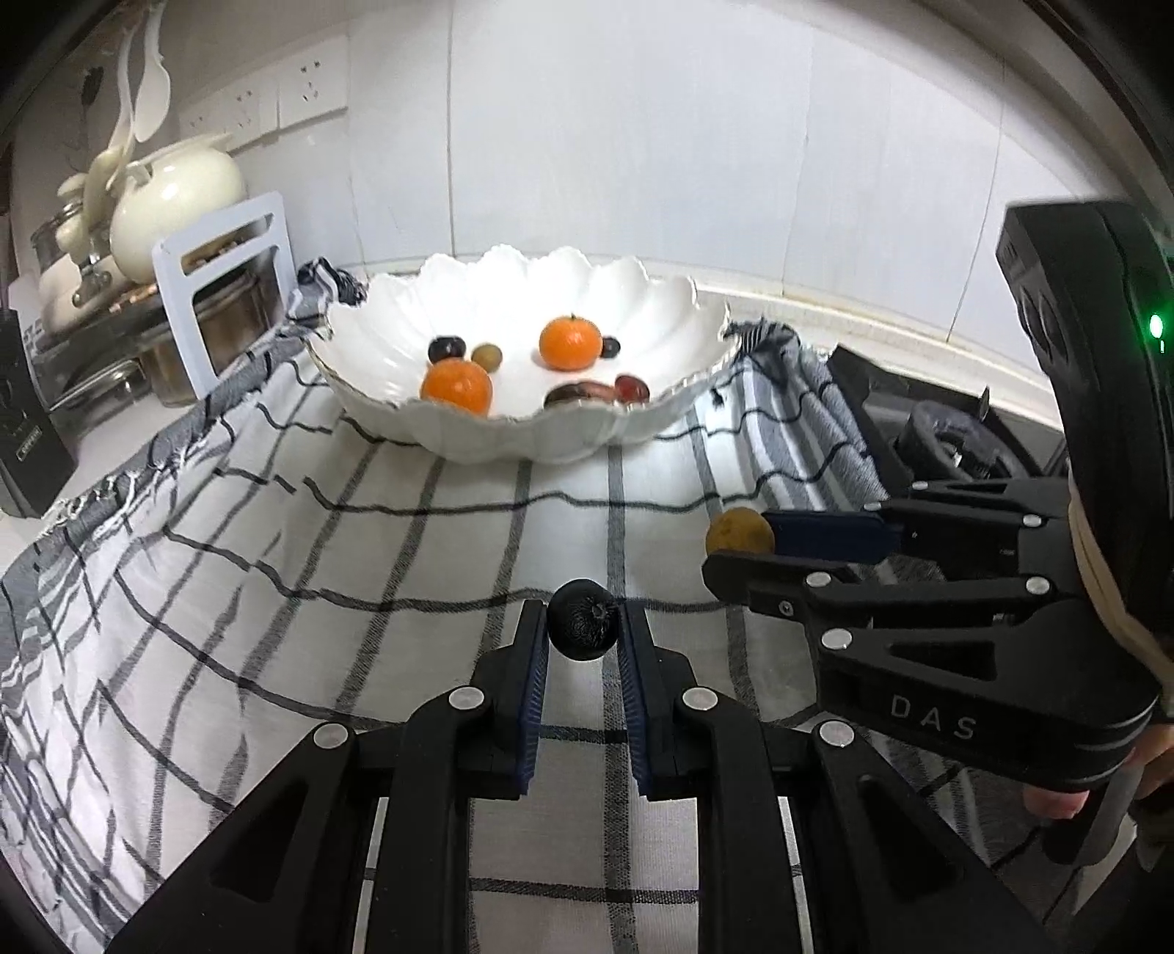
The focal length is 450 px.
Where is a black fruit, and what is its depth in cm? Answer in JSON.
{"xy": [585, 618], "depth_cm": 11.7}
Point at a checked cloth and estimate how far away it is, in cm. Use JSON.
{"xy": [257, 557], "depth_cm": 20.0}
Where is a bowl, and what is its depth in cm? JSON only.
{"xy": [513, 293], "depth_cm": 37.6}
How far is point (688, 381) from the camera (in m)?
0.203
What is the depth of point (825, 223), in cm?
34.5
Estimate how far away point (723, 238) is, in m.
0.375
